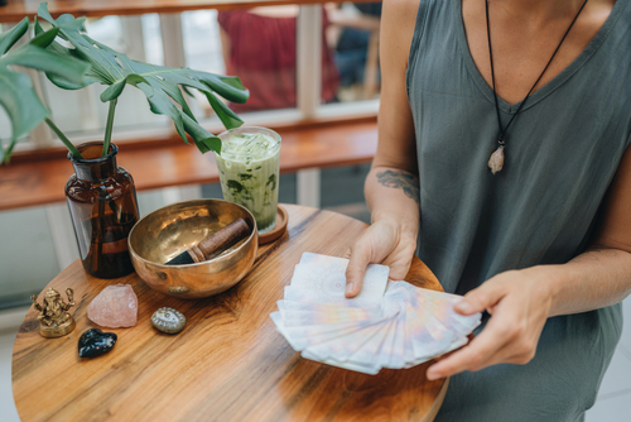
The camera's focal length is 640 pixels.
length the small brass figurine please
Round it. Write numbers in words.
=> two inches
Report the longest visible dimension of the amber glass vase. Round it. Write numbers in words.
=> six inches
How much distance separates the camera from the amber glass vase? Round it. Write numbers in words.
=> twenty-seven inches
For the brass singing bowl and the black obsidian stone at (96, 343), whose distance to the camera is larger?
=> the brass singing bowl
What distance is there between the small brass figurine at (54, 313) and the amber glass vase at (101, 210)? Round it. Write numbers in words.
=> five inches
